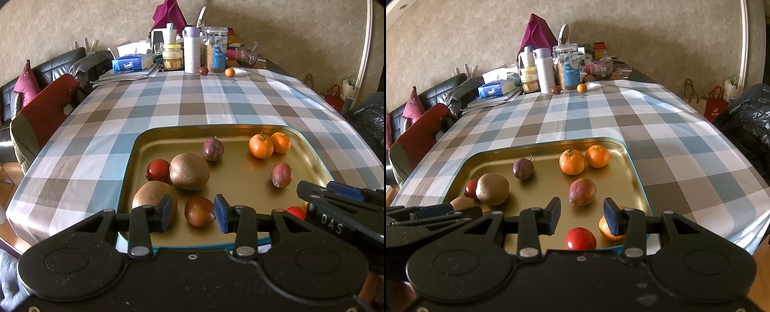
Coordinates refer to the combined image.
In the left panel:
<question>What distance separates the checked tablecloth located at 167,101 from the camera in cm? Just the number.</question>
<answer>45.9</answer>
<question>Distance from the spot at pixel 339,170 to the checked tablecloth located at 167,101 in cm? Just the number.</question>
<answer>44.2</answer>
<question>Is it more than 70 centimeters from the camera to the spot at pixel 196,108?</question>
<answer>No</answer>
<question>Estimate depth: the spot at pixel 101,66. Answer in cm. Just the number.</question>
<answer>86.5</answer>
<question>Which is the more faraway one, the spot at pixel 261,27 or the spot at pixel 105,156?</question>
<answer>spot at pixel 261,27</answer>
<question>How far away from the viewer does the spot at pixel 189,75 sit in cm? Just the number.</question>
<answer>62.9</answer>
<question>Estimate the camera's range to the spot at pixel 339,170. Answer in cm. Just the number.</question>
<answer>26.4</answer>
